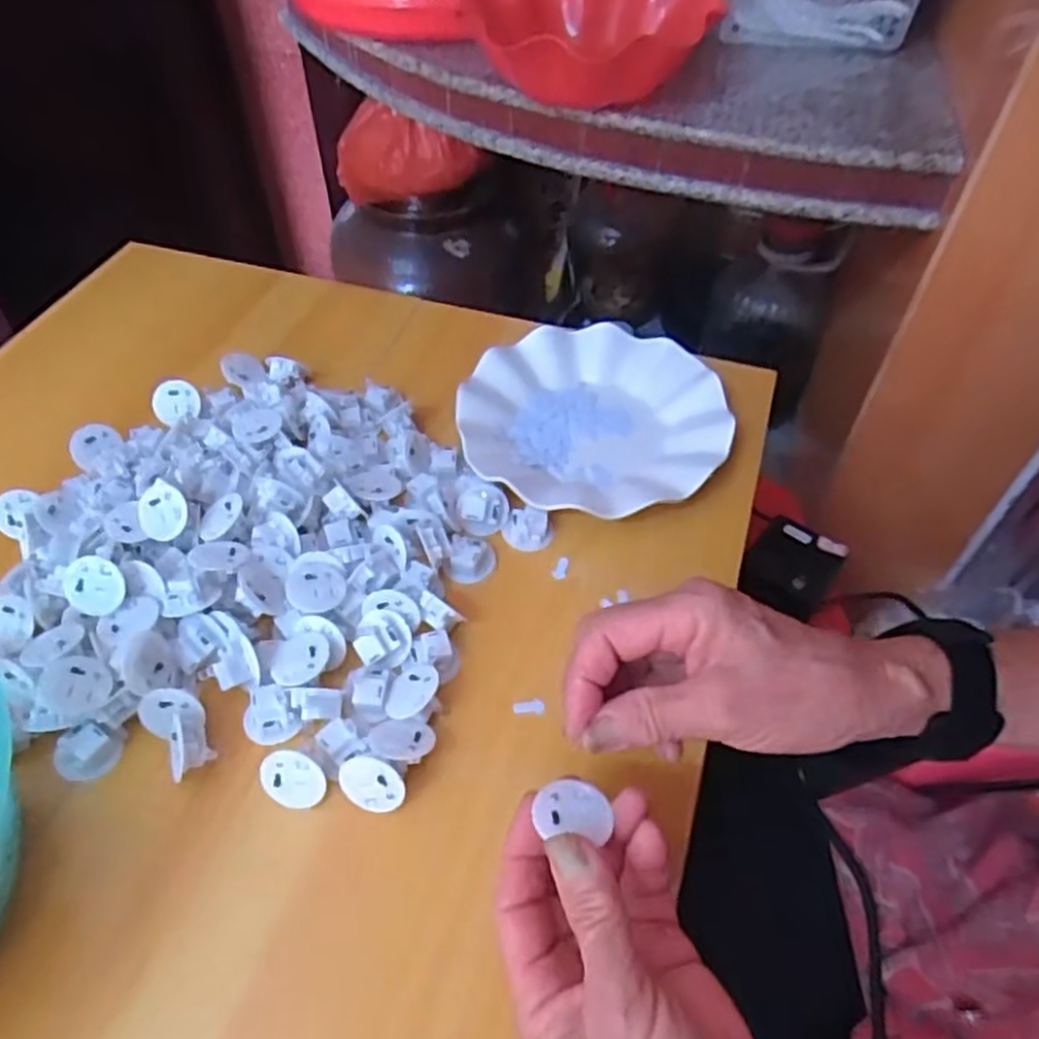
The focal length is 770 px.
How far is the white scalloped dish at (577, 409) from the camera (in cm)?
53.7
